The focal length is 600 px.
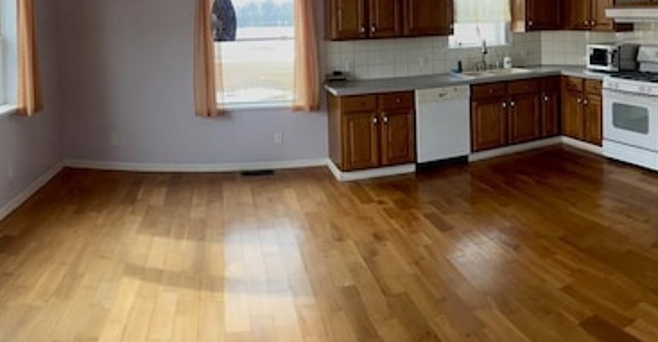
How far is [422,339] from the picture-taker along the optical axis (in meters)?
2.85

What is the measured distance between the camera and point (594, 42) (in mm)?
6724

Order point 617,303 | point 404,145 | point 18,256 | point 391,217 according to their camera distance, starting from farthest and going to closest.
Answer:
point 404,145, point 391,217, point 18,256, point 617,303

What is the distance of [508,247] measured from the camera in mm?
3941

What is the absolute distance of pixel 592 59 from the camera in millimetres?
6316

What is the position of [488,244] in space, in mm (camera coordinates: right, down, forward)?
(1037, 473, 4006)

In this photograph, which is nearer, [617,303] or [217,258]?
[617,303]

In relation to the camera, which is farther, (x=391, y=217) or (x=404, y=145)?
(x=404, y=145)

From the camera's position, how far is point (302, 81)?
19.0 feet

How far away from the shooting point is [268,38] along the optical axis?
583 centimetres

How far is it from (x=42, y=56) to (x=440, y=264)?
4.10 metres

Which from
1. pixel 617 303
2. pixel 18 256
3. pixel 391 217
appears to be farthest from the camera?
pixel 391 217

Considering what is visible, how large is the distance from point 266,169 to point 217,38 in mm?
2715

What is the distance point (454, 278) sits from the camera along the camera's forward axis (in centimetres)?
350

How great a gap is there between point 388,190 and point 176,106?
2.27 metres

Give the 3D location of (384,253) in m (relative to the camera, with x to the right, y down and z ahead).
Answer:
(0.35, 0.52, 3.88)

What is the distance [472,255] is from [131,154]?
369cm

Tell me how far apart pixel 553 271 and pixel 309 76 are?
3040 mm

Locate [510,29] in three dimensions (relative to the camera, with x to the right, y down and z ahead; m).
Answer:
(2.06, -1.62, 6.83)

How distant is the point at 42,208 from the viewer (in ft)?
15.8

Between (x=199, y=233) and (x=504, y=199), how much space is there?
2.46 metres

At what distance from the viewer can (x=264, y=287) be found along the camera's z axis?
3436 millimetres

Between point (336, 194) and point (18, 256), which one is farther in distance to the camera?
point (336, 194)
